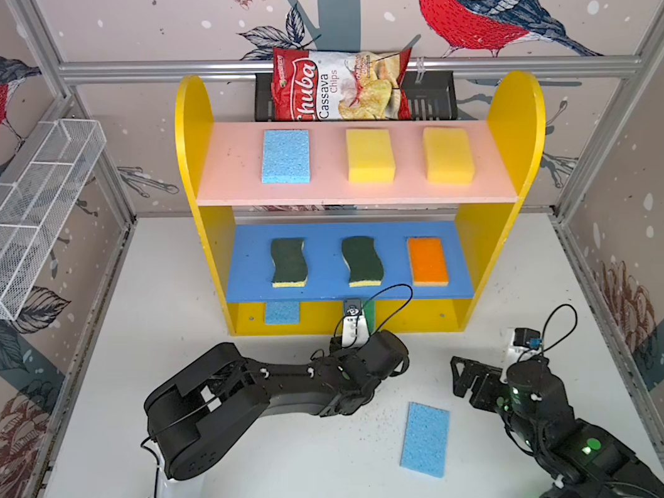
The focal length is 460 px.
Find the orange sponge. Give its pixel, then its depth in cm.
(428, 257), 93.3 cm
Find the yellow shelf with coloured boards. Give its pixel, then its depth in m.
(292, 221), 1.254 m
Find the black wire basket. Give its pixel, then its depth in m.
(427, 91), 0.944 m
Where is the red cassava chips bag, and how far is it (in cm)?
(308, 85), 89.0 cm
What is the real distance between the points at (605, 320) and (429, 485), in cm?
60.3
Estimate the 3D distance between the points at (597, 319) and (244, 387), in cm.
89.0
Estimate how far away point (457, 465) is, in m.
0.824
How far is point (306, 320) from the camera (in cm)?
99.6
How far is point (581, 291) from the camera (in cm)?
108.2
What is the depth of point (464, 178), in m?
0.708
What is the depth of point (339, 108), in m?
0.896
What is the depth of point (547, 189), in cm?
121.0
